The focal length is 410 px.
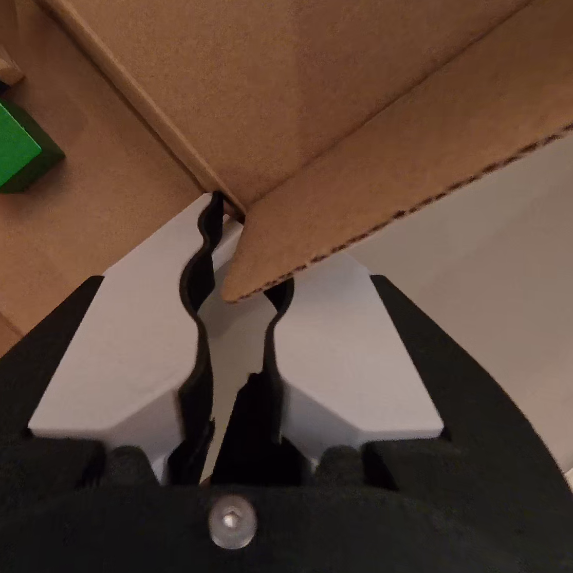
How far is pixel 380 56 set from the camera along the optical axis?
8.4 cm

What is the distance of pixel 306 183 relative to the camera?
0.10 metres

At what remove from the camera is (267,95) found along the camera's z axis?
98 millimetres

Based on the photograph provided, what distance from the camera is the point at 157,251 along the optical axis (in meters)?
0.10

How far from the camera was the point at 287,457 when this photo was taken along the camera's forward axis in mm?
197

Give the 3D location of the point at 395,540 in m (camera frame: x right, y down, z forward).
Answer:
(0.012, 0.029, 0.054)

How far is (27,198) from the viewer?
15.6 cm

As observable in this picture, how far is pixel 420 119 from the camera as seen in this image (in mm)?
73

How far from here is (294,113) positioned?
0.10 meters

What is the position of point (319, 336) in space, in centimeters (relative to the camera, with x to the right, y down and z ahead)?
(0.6, 0.9, 8.2)

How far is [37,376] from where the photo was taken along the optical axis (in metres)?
0.07

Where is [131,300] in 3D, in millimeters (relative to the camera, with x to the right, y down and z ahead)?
(-33, 2, 85)
